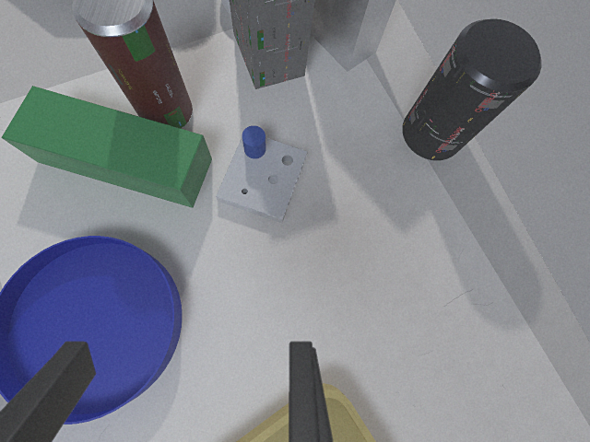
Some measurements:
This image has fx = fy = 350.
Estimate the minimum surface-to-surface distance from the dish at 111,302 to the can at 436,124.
Roughly 0.268 m
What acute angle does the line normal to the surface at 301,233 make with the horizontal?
Roughly 90 deg
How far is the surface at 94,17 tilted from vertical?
Roughly 90 deg
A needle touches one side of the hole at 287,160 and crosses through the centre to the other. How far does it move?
Roughly 0.011 m
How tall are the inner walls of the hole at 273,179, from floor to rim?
Roughly 0.005 m
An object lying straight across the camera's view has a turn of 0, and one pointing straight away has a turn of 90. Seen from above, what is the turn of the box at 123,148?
Roughly 16 deg
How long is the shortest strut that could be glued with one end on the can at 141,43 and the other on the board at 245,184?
Roughly 0.059 m
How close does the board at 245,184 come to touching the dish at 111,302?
Roughly 0.077 m
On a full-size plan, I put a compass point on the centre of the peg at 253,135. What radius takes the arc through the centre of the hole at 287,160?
Roughly 0.034 m
